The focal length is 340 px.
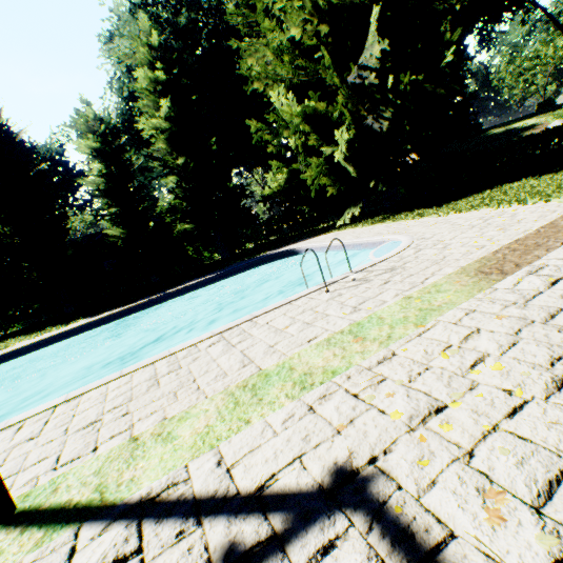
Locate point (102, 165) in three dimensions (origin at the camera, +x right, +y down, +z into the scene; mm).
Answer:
(-11128, -7264, 21024)

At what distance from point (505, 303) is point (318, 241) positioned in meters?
12.8

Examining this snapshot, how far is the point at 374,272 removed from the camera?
283 inches

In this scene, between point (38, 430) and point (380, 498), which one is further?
point (38, 430)

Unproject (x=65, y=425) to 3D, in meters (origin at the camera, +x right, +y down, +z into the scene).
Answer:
(-2.85, 1.90, 4.62)

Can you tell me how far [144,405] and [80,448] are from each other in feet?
2.54

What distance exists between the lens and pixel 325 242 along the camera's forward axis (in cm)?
1471

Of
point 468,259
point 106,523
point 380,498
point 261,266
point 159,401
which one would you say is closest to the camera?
point 380,498

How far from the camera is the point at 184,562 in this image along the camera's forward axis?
2.07 meters

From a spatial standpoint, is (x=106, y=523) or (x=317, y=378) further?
(x=317, y=378)

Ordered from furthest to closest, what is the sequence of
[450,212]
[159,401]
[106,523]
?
[450,212], [159,401], [106,523]

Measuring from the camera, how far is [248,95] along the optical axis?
2135 cm

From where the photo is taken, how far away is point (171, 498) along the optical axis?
8.63 feet

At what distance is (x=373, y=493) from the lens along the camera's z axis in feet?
6.83

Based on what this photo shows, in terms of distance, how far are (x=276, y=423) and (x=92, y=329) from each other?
549 inches

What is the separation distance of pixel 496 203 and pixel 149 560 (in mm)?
12024

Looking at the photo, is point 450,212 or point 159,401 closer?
point 159,401

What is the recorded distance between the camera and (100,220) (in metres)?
21.2

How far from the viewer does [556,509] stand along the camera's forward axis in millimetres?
1650

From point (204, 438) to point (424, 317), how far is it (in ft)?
9.50

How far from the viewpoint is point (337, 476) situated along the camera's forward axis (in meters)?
2.30

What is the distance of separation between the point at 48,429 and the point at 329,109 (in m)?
16.6

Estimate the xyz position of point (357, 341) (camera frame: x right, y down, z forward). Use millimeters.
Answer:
(942, 732, 4162)
